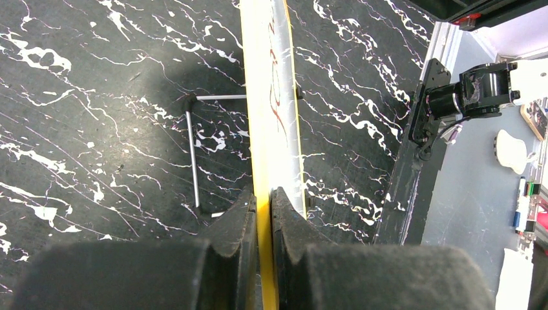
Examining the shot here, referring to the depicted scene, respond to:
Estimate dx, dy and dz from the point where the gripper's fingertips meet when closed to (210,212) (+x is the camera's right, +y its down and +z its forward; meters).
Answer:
(-0.072, 0.052, 0.207)

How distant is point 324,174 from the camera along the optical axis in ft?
1.458

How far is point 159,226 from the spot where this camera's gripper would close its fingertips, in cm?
22.8

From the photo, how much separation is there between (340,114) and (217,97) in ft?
0.698

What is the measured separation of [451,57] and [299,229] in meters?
0.724

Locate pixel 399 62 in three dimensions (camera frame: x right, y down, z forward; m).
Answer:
(0.258, -0.187, 0.546)

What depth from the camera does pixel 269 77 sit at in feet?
0.461

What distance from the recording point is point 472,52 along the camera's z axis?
0.672 m

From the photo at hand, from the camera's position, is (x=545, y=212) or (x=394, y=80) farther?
(x=545, y=212)

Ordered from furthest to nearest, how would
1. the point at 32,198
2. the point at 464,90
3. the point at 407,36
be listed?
the point at 407,36 → the point at 464,90 → the point at 32,198

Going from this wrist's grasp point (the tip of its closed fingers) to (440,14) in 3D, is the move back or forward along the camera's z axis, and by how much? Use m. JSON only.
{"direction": "forward", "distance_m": 0.057}

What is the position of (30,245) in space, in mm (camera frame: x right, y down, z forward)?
(-236, 87, 272)

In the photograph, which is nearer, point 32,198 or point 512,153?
point 32,198

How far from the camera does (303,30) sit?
0.444 metres

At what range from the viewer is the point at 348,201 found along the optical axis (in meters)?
0.464

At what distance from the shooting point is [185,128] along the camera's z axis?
0.349 meters

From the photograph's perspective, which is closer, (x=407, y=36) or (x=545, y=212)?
(x=407, y=36)

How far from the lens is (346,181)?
46.4 cm

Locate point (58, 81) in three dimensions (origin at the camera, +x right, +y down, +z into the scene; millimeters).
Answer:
(-222, -81, 291)

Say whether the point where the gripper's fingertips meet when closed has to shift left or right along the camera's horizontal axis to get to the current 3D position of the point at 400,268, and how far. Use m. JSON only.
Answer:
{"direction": "right", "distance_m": 0.017}

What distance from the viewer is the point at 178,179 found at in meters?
0.341

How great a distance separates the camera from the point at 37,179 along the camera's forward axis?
27.8 cm

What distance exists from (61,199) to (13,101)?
0.107m

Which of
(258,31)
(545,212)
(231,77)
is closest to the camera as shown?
(258,31)

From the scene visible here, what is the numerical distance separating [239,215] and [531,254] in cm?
100.1

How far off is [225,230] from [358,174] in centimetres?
42.7

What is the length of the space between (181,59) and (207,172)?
14.7cm
